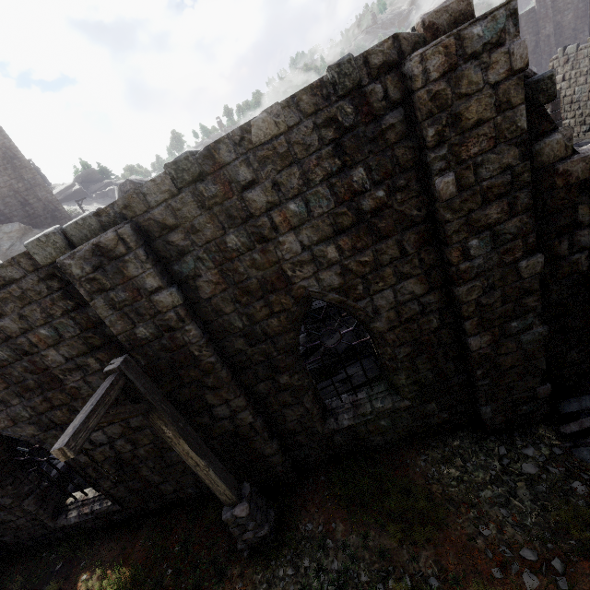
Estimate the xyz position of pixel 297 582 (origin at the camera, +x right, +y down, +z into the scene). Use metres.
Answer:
(0.04, 5.13, 5.27)

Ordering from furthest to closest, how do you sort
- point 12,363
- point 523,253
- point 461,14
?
point 12,363
point 523,253
point 461,14

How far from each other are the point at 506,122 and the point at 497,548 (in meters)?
6.38

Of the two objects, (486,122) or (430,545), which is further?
(430,545)

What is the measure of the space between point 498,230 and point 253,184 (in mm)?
3720

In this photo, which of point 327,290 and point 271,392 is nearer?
point 327,290

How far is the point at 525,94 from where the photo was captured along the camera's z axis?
3.94 metres

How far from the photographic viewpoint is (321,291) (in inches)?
200

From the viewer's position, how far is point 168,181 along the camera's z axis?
4281 millimetres

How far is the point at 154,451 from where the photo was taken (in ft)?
21.9

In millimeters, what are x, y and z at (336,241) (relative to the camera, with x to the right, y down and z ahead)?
(677, -855, 4758)

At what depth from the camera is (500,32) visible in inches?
136

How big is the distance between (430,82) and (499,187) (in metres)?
1.73

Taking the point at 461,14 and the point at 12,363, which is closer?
the point at 461,14

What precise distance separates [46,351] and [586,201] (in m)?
9.62

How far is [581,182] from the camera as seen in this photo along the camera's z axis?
4.50 m

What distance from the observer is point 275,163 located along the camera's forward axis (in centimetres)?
423

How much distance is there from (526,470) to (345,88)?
7.19 metres

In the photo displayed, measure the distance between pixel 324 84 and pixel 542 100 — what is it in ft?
9.72

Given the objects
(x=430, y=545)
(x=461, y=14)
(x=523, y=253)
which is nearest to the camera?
(x=461, y=14)

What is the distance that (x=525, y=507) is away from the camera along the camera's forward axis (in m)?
5.05

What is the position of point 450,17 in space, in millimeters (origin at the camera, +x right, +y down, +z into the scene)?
(1885, -3362, 3580)

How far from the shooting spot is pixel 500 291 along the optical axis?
16.0ft
